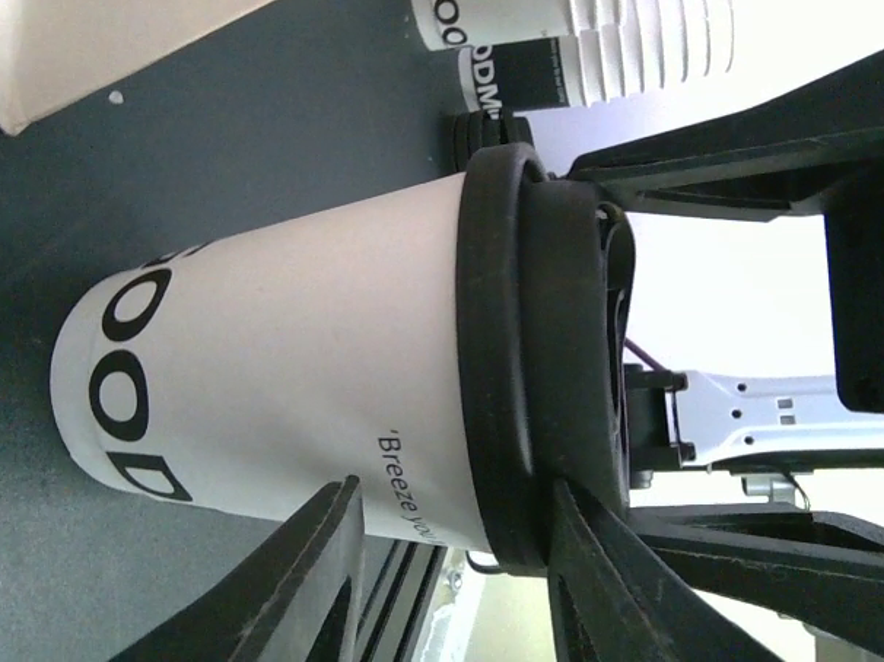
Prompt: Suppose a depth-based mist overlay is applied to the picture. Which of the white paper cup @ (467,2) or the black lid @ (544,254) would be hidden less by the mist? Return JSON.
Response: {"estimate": "the black lid"}

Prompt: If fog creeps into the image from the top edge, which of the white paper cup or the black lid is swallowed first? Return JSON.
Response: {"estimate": "the white paper cup"}

